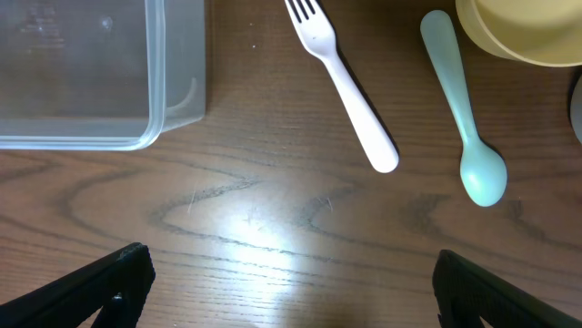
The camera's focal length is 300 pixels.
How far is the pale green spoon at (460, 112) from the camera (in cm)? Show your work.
True span ≈ 15.6 cm
Edges: (424, 17), (495, 202)
Apparent span = √((495 - 424)² + (202 - 17)²) = 198 px
Depth = focal length · true span / apparent span = 300 · 15.6 / 198 = 23.6 cm
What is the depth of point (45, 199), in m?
0.29
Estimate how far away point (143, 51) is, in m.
0.25
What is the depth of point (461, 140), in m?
0.24
